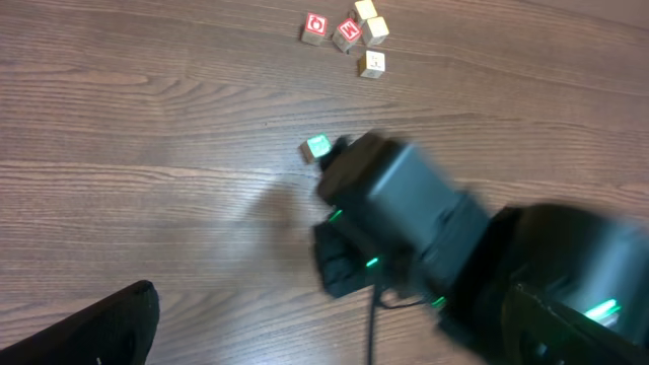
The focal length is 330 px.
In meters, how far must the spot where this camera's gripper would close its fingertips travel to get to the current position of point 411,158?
0.094

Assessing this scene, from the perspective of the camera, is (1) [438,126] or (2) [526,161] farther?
(2) [526,161]

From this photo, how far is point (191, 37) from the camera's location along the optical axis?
0.460 meters

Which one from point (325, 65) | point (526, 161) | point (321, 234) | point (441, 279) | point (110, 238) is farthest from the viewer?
point (526, 161)

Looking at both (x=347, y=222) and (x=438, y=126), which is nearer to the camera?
(x=347, y=222)

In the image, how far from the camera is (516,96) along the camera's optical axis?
625mm

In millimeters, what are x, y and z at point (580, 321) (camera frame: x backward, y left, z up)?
(-67, -53, -29)

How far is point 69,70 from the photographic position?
1.342 feet

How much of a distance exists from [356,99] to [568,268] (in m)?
0.422

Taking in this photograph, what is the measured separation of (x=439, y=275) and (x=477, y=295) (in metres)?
0.020

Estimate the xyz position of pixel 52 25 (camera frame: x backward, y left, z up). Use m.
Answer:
(-0.411, 0.345, 0.198)

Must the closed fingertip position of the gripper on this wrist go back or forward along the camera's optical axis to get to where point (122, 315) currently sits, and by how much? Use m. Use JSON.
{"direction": "back", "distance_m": 0.020}

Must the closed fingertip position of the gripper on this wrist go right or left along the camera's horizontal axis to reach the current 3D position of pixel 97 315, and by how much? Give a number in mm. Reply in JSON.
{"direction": "left", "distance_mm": 48}

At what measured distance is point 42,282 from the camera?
1.217 feet

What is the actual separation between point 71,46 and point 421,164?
1.559 feet

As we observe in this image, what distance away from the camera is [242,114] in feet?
1.530

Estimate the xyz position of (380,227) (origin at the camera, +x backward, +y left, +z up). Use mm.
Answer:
(-168, -28, -23)

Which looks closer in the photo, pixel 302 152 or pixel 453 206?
pixel 453 206

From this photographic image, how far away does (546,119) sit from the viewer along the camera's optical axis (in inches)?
25.16

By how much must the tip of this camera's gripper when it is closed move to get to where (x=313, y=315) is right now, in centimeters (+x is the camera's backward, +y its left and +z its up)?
(-36.1, 1.6, -15.0)

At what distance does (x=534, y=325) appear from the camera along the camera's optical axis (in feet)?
0.248

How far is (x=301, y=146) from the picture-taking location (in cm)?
48.4

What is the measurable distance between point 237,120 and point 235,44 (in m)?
0.115

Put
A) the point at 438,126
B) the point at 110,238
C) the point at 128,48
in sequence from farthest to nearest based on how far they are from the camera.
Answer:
the point at 438,126 > the point at 128,48 > the point at 110,238

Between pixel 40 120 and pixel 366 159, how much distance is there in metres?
0.431

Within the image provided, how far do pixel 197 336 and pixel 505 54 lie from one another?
0.709 meters

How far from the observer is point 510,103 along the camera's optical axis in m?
0.618
